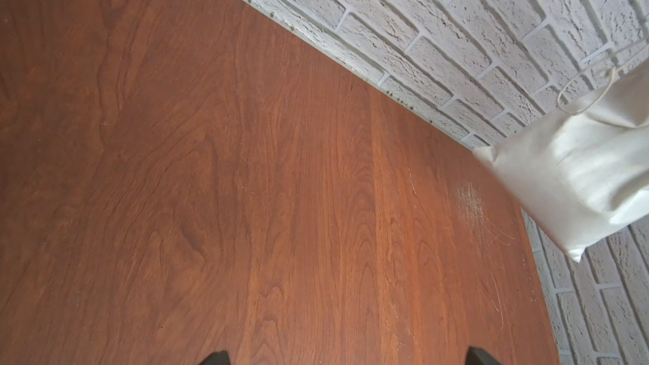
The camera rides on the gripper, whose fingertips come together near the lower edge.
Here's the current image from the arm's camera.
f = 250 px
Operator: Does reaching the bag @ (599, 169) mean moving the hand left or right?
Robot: right
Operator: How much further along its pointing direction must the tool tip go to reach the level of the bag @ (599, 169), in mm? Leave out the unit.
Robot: 204
